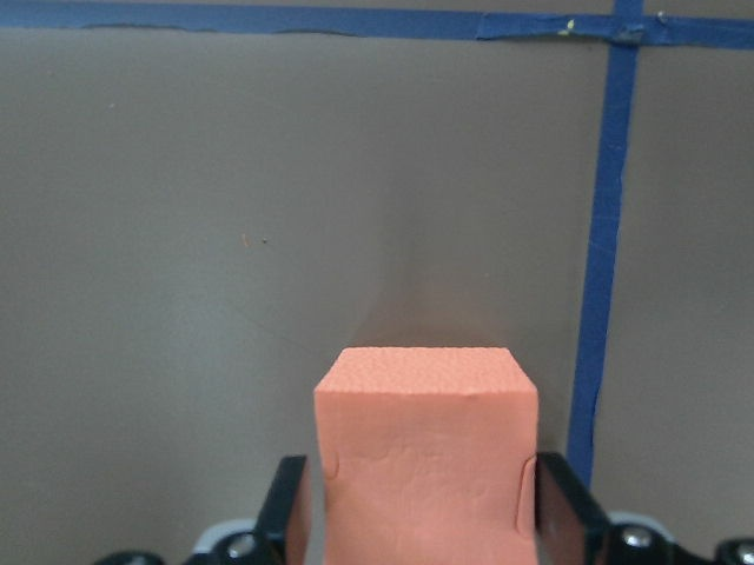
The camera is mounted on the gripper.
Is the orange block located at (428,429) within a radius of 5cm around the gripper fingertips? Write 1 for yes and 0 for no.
1
